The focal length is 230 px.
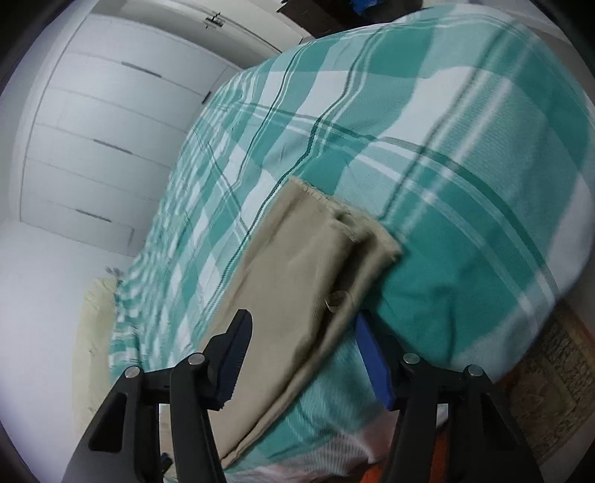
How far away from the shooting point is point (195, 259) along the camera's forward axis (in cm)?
45.4

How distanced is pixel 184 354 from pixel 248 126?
19.61 inches

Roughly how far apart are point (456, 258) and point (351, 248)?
5.3 centimetres

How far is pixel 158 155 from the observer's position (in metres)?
1.752

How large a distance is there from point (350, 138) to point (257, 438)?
28.7cm

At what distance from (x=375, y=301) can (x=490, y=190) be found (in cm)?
8.2

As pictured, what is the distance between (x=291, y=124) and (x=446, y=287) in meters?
0.286

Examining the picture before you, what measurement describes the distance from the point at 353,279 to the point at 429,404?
74mm

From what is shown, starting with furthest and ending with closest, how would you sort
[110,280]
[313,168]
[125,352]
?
1. [110,280]
2. [125,352]
3. [313,168]

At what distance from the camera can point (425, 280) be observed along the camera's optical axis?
9.5 centimetres

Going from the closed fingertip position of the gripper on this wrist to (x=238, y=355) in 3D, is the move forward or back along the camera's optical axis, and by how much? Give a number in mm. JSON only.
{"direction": "back", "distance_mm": 39}

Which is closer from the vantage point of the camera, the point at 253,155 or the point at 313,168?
the point at 313,168

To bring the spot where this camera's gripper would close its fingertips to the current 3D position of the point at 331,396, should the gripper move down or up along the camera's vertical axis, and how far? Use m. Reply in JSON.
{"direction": "down", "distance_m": 0.047}

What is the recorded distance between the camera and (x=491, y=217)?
0.246 ft

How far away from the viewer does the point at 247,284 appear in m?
0.235

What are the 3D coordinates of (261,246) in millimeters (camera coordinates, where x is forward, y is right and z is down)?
(233, -40, -9)

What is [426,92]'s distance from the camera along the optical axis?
12.0cm

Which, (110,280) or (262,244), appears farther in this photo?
(110,280)

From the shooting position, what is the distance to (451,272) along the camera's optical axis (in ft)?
0.286

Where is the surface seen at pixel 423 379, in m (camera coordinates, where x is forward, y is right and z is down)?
(0.062, 0.042, 0.042)

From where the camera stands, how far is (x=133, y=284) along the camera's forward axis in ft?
4.195

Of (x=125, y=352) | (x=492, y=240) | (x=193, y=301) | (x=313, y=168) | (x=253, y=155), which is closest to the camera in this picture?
(x=492, y=240)

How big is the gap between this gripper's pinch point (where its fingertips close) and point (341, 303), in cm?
2.6

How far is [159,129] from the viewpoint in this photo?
5.272 ft

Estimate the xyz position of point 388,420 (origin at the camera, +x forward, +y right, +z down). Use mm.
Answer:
(102, 52, 97)

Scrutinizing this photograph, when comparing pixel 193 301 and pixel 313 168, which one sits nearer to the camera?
pixel 313 168

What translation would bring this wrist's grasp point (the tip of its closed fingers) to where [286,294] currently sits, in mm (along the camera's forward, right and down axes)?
(50, -13, -6)
